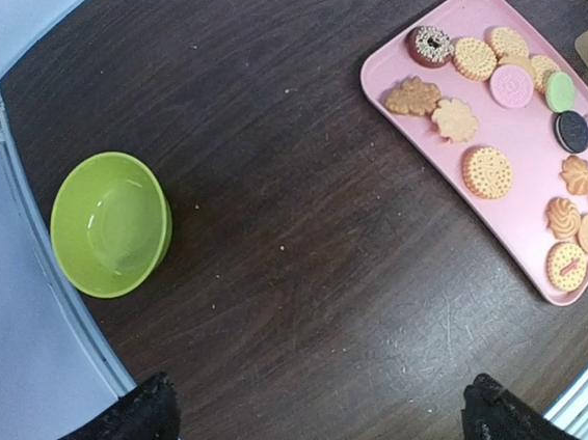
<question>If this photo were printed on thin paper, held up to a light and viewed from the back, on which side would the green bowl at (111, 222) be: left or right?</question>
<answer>right</answer>
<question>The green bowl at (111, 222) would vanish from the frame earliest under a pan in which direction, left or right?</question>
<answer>right</answer>
